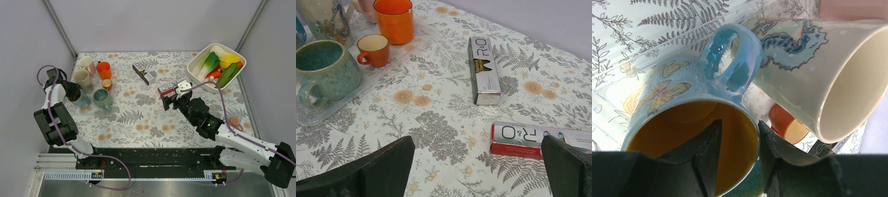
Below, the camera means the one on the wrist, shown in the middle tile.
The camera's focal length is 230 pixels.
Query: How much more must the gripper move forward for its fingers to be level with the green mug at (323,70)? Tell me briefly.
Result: Looks like 22.8 centimetres.
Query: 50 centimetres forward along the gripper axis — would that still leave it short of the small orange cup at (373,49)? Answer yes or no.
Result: no
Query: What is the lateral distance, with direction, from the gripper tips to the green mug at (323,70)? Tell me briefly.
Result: Close to 26.9 centimetres to the left.
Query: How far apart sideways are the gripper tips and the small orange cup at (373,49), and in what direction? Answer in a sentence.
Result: It's 22.1 centimetres to the left.
